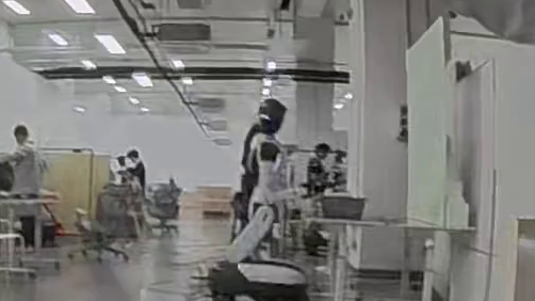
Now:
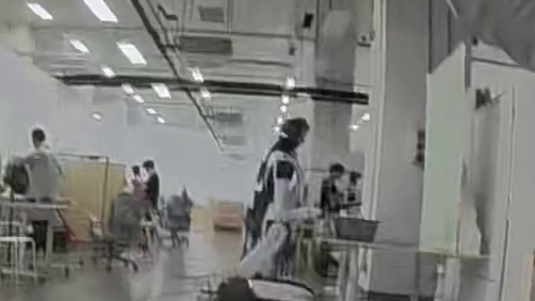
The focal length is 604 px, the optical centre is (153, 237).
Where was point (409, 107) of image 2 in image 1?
[391, 83]
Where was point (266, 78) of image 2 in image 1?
[247, 62]
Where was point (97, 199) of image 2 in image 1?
[83, 191]
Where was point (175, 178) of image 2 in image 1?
[161, 167]
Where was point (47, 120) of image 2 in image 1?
[29, 115]
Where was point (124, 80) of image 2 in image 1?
[104, 71]
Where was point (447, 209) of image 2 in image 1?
[433, 183]
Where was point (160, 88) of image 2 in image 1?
[141, 77]
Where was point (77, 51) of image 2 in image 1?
[55, 45]
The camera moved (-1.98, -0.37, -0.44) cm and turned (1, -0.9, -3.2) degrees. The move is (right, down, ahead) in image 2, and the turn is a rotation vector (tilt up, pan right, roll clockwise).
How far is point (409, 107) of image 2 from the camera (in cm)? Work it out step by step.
In image 1: (391, 83)
Lens distortion: too large to triangulate
Depth by eye ≈ 581.0 cm
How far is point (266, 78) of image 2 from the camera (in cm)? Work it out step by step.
In image 1: (247, 62)
Lens distortion: too large to triangulate
Depth by eye ≈ 787.0 cm
